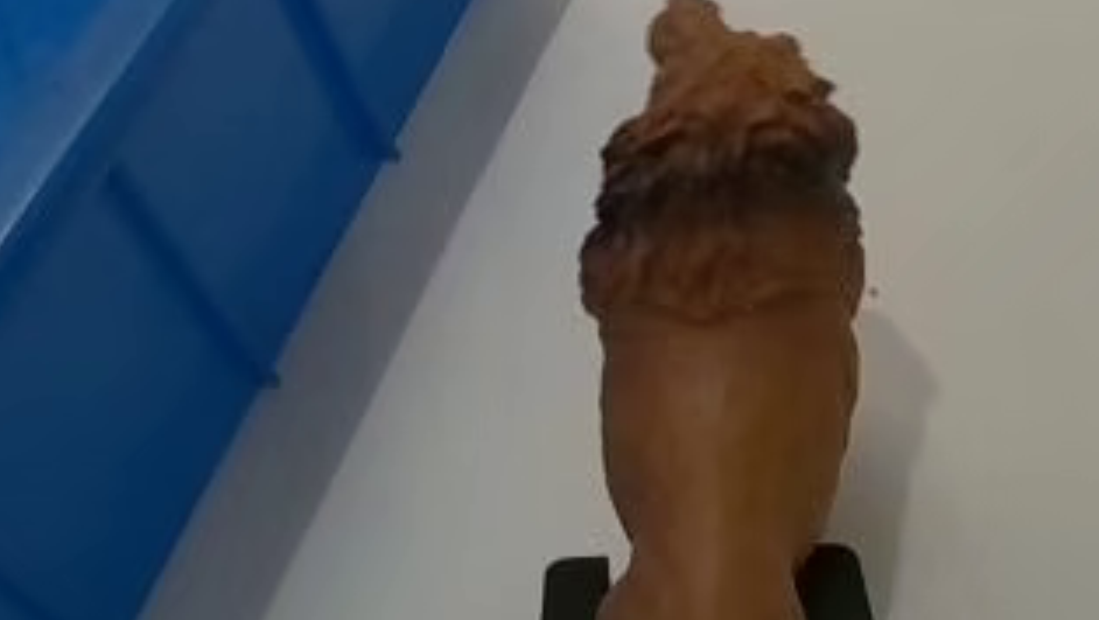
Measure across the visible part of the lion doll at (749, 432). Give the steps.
True size ≈ 3.0 cm
Edges: (603, 432), (848, 432)
Size in pixels = 848 - 603 = 245 px
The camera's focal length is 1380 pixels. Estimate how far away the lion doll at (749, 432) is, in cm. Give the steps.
Distance from the camera = focal length * true size / size in pixels = 1380 * 3.0 / 245 = 16.9 cm
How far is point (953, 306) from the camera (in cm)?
21.8
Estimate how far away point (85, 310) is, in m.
0.173
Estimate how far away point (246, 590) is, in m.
0.202
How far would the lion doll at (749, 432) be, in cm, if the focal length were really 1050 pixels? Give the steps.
Distance from the camera = focal length * true size / size in pixels = 1050 * 3.0 / 245 = 12.9 cm
